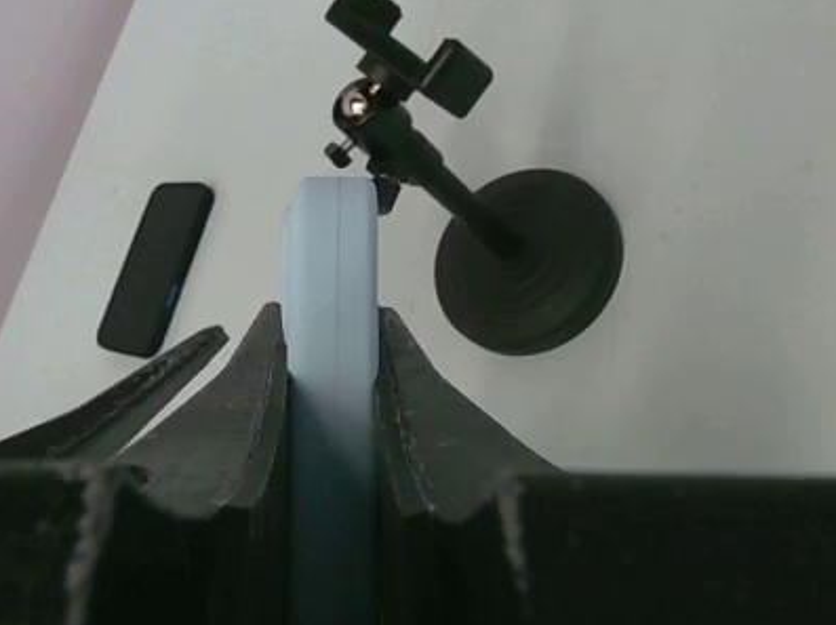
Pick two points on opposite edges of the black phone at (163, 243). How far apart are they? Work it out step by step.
True size ~ 15.1 cm
Edges: (124, 353), (186, 183)
Apparent size = sqrt((186 - 124)**2 + (353 - 183)**2) = 181 px
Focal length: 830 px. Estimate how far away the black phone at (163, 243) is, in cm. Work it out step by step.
Distance from the camera = focal length * true size / apparent size = 830 * 15.1 / 181 = 69.2 cm
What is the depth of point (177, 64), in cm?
80.8
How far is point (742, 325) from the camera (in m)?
0.393
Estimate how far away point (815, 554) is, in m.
0.032
